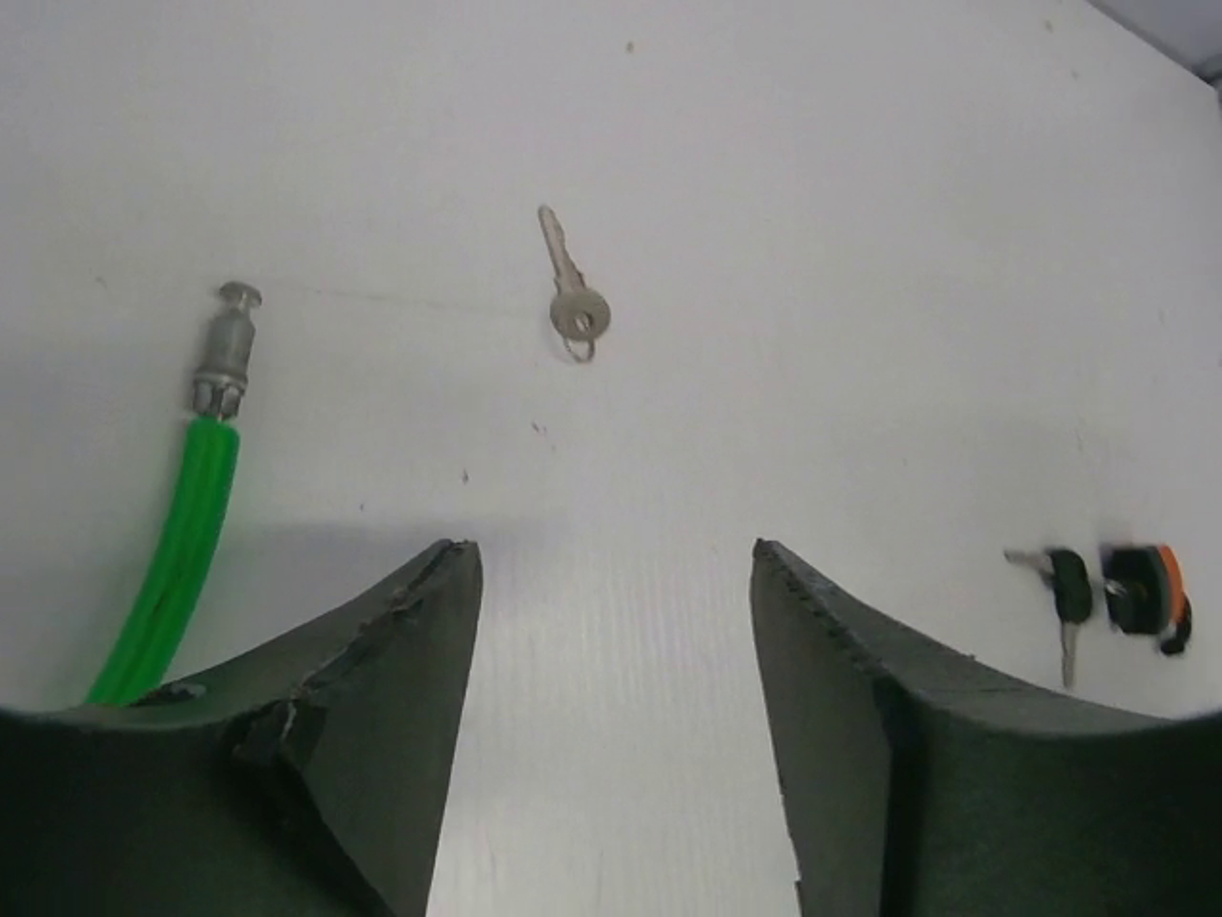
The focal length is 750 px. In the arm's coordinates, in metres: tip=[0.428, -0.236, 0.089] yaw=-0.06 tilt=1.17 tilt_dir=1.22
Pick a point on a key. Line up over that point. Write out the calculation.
Key: pixel (579, 306)
Going straight down, the gripper lands at: (472, 573)
Gap right in the picture ≈ 0.029 m
Gap up in the picture ≈ 0.084 m
Picture right, in the arm's axes = (cos(yaw), sin(yaw)) = (cos(-0.06), sin(-0.06)) = (0.998, -0.060)
Picture up, in the arm's axes = (-sin(yaw), cos(yaw)) = (0.060, 0.998)
Move = gap right * picture right + gap up * picture up = 0.029 * (0.998, -0.060) + 0.084 * (0.060, 0.998) = (0.034, 0.082) m
New position = tip + move = (0.428, -0.236) + (0.034, 0.082) = (0.462, -0.154) m
Length of the move = sqrt(0.034^2 + 0.082^2) = 0.089 m
Lined up to begin with (within 0.02 m)? 0.089 >= 0.02, so no
